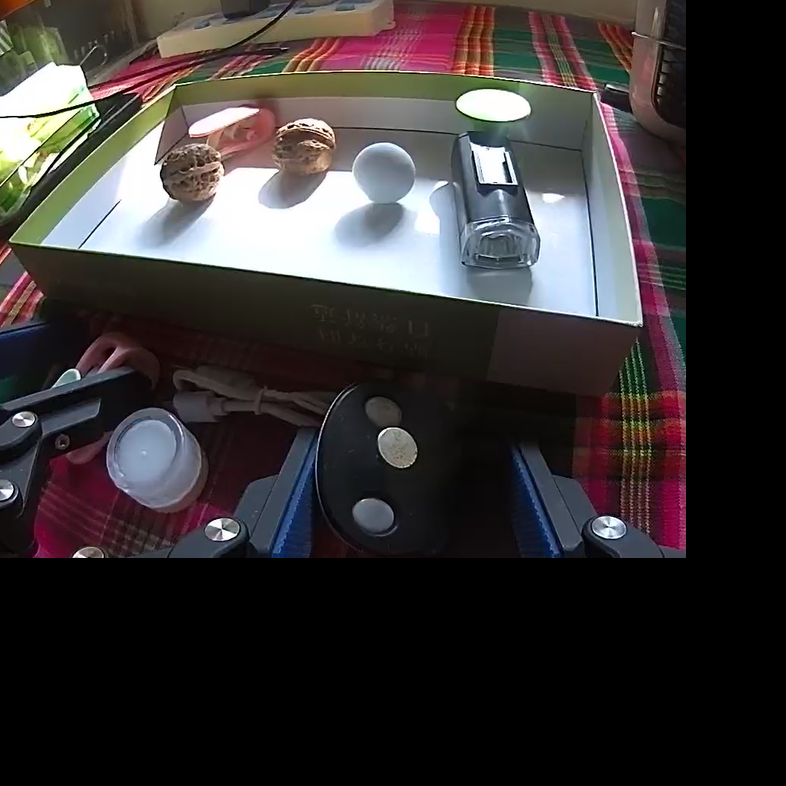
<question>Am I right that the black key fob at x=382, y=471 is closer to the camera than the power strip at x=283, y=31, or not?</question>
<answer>yes</answer>
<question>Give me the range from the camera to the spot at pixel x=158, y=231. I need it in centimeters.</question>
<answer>~21.3 centimetres</answer>
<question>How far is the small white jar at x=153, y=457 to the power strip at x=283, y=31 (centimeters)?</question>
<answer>~40.6 centimetres</answer>
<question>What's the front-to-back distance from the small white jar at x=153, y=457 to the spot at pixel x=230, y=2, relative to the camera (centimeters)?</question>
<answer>~30.5 centimetres</answer>
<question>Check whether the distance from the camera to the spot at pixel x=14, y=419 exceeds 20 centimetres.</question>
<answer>no</answer>
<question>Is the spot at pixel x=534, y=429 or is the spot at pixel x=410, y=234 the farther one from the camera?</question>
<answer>the spot at pixel x=410, y=234</answer>
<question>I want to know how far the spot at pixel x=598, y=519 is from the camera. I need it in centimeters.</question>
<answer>~6.8 centimetres</answer>
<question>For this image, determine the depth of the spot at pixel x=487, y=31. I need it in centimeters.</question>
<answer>~37.9 centimetres</answer>
